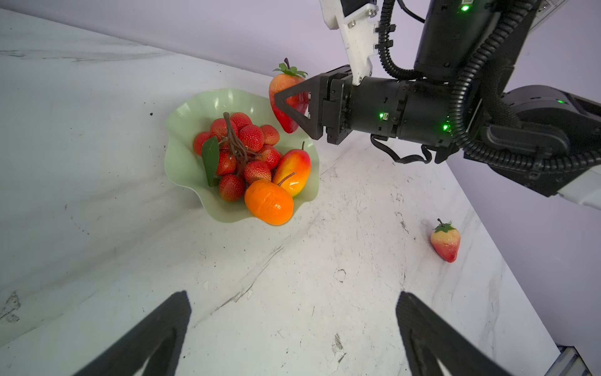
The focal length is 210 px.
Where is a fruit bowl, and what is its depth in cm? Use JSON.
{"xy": [191, 119], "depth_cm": 30.7}
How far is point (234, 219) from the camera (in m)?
0.258
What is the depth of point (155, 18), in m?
0.399
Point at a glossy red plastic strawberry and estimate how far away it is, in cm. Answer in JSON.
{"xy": [445, 238], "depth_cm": 44.7}
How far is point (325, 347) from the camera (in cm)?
28.8
